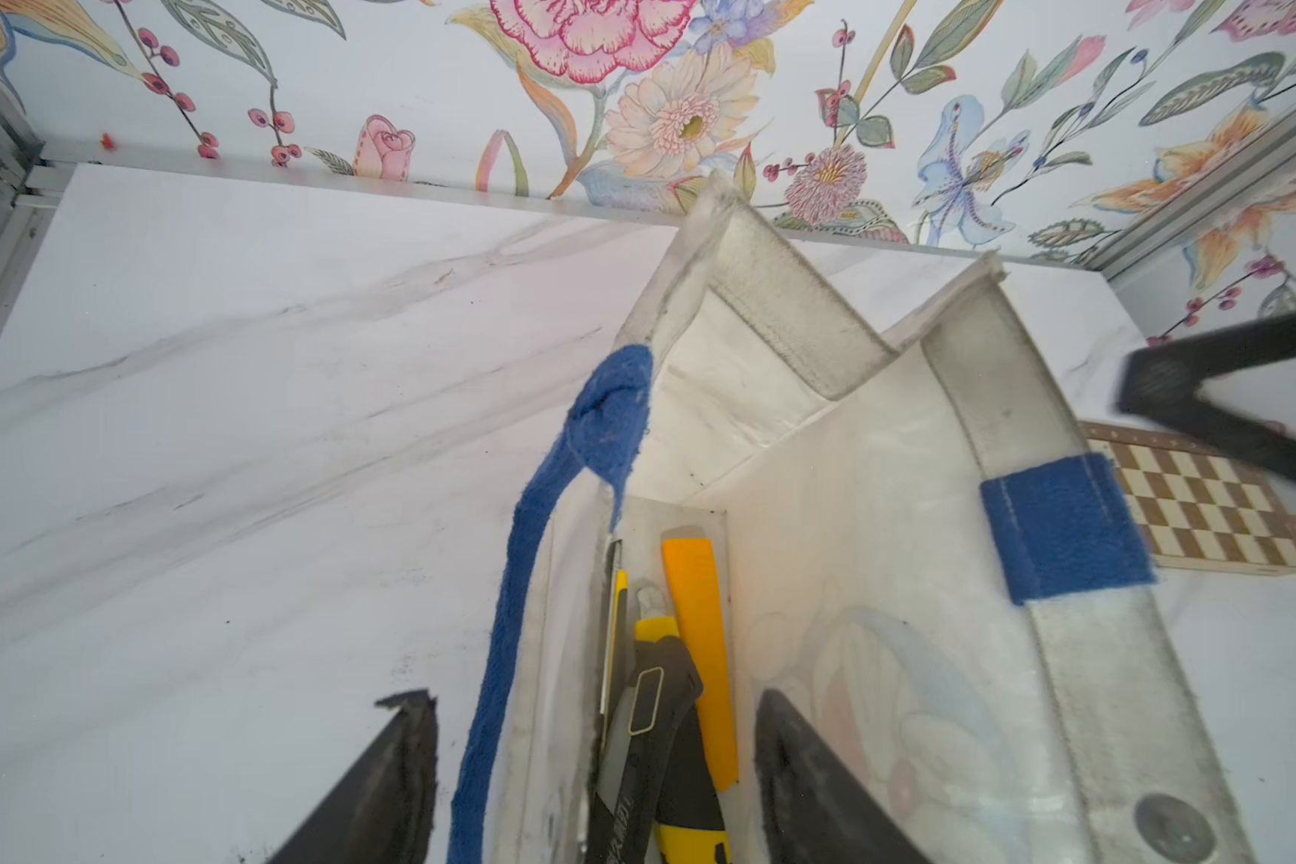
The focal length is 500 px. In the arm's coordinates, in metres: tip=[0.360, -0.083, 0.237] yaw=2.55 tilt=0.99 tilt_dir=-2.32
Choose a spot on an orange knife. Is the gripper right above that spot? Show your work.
Orange knife: at (700, 622)
Going straight down, the gripper lands at: (508, 728)
Gap right in the picture ~ 0.108 m
Gap up in the picture ~ 0.052 m
Picture right, in the arm's axes = (cos(yaw), sin(yaw)) = (cos(2.55), sin(2.55)) = (-0.830, 0.558)
Picture up, in the arm's axes = (-sin(yaw), cos(yaw)) = (-0.558, -0.830)
Move = gap right * picture right + gap up * picture up = 0.108 * (-0.830, 0.558) + 0.052 * (-0.558, -0.830) = (-0.119, 0.017) m
Goal = tip + move = (0.360, -0.083) + (-0.119, 0.017) = (0.241, -0.066) m
Distance to move = sqrt((-0.119)**2 + 0.017**2) = 0.120 m
Lined up (within 0.02 m)? 0.120 >= 0.02, so no
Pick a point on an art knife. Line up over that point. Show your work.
Art knife: at (654, 699)
Going straight down, the gripper lands at: (508, 728)
Gap right in the picture ~ 0.069 m
Gap up in the picture ~ 0.012 m
Picture right, in the arm's axes = (cos(yaw), sin(yaw)) = (cos(2.55), sin(2.55)) = (-0.830, 0.558)
Picture up, in the arm's axes = (-sin(yaw), cos(yaw)) = (-0.558, -0.830)
Move = gap right * picture right + gap up * picture up = 0.069 * (-0.830, 0.558) + 0.012 * (-0.558, -0.830) = (-0.064, 0.029) m
Goal = tip + move = (0.360, -0.083) + (-0.064, 0.029) = (0.296, -0.054) m
Distance to move = sqrt((-0.064)**2 + 0.029**2) = 0.070 m
Lined up to begin with (within 0.02 m)? 0.070 >= 0.02, so no
